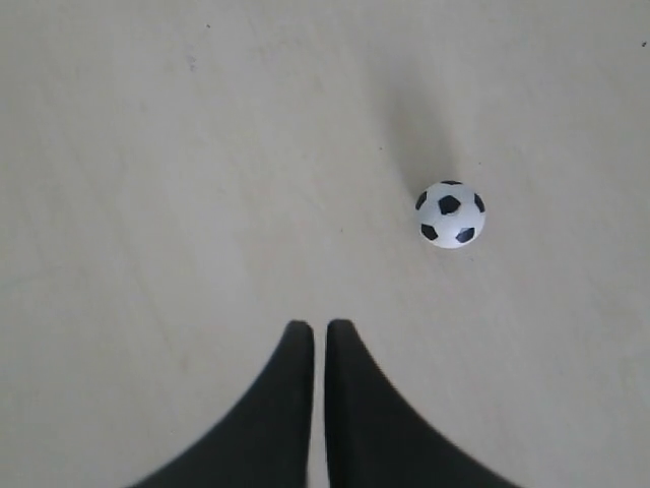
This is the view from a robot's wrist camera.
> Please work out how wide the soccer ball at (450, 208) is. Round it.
around 3 cm
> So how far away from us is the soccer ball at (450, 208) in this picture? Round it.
around 24 cm
